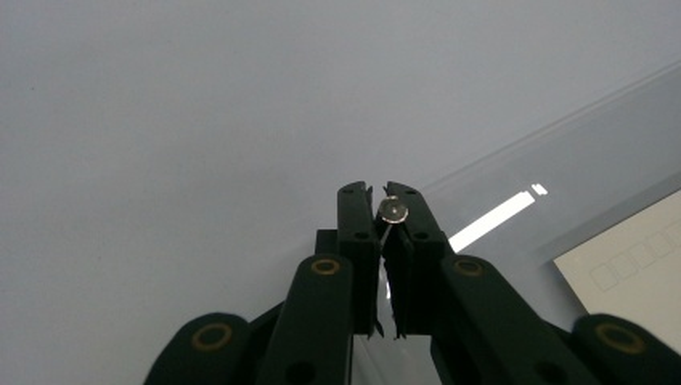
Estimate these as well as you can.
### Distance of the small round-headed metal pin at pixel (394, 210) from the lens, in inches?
Looks like 3 in.

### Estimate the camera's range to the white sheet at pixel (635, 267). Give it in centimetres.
15 cm, roughly.

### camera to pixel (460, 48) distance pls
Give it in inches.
Depth: 7 in.

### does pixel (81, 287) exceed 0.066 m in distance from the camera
yes

